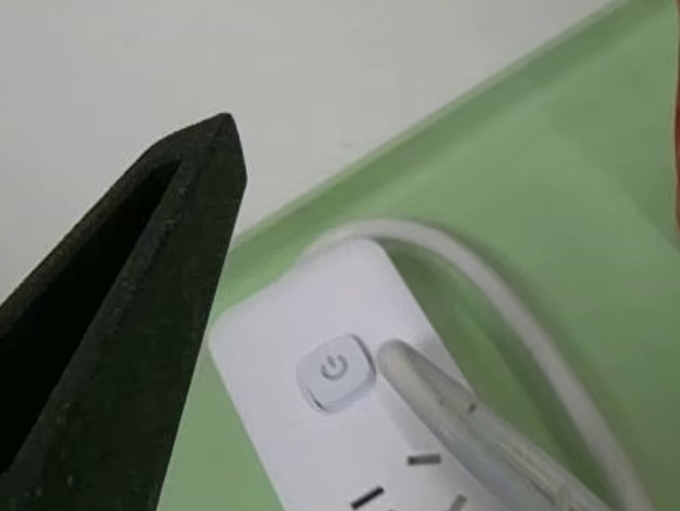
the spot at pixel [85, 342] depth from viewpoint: 0.090 meters
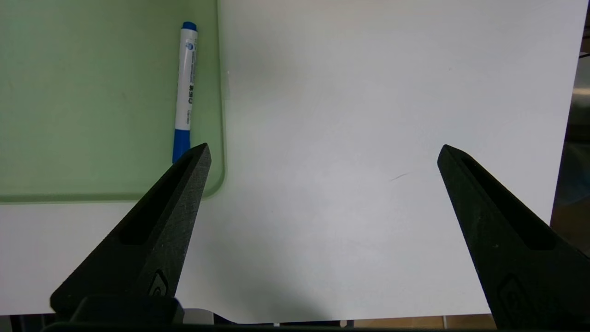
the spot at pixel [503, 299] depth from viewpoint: 0.078 meters
